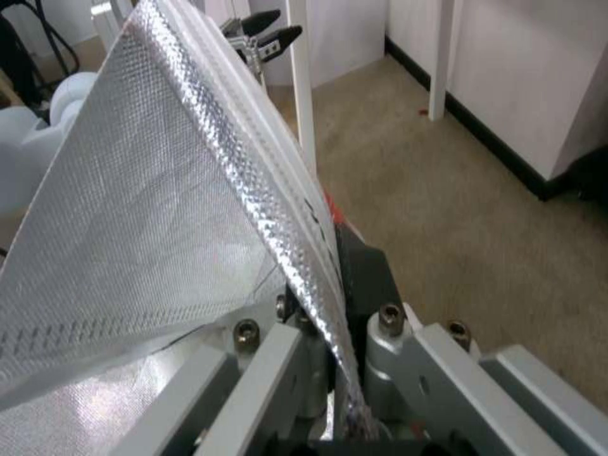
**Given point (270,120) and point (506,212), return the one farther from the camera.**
point (506,212)

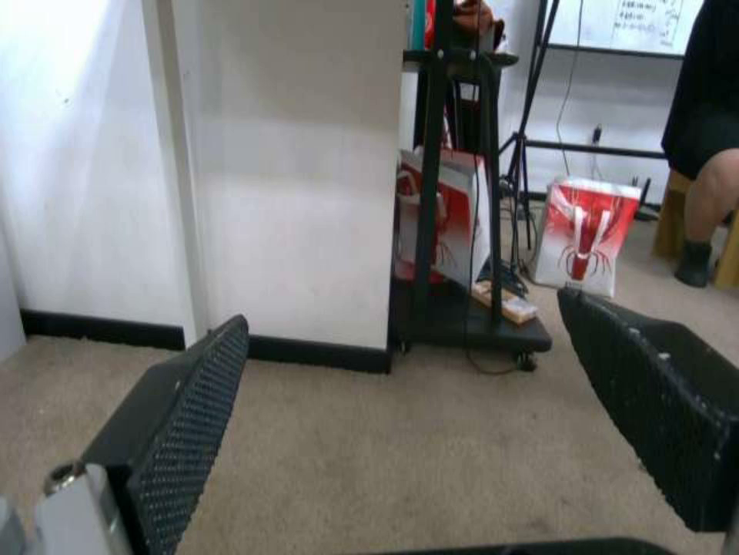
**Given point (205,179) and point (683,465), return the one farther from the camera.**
point (205,179)

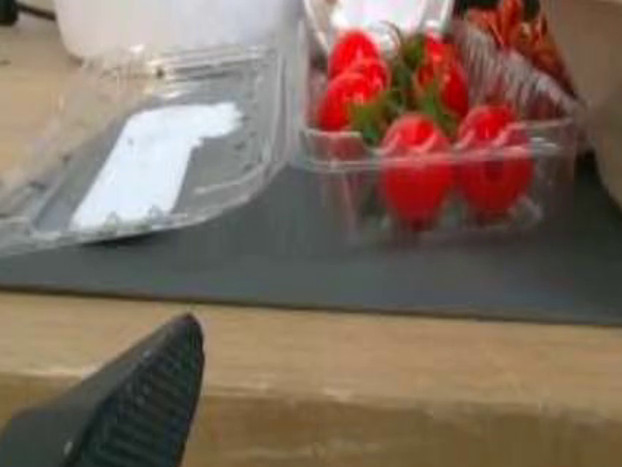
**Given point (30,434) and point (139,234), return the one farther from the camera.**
point (139,234)

